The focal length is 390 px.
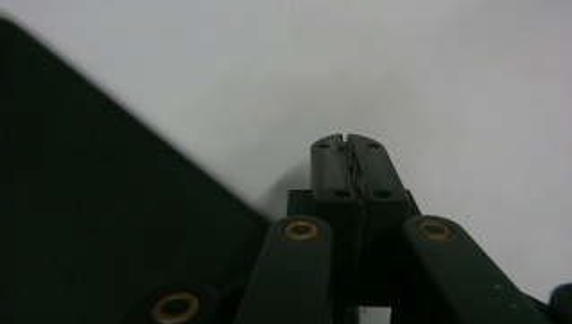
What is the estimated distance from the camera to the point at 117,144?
11.4cm

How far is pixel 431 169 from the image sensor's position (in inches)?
4.59

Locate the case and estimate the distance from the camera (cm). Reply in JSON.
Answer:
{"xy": [63, 237], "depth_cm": 10.2}

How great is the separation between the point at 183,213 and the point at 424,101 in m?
0.08

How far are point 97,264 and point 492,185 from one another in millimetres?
111

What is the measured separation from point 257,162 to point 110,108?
47 mm

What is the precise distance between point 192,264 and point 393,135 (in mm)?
71

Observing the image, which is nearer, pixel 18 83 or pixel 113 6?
pixel 18 83

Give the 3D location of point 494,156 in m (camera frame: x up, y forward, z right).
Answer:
(0.002, 0.118, 0.065)

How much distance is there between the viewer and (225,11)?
150 mm

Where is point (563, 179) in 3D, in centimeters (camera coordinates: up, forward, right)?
(-0.5, 11.3, 8.5)

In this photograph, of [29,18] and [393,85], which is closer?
[393,85]

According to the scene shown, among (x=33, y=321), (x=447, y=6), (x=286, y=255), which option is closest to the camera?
(x=286, y=255)

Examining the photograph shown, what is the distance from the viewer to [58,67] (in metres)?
0.13

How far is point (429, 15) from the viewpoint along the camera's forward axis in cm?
14.6

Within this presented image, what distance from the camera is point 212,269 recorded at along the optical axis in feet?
0.31

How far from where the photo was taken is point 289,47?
141 millimetres

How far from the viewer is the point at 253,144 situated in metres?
0.12
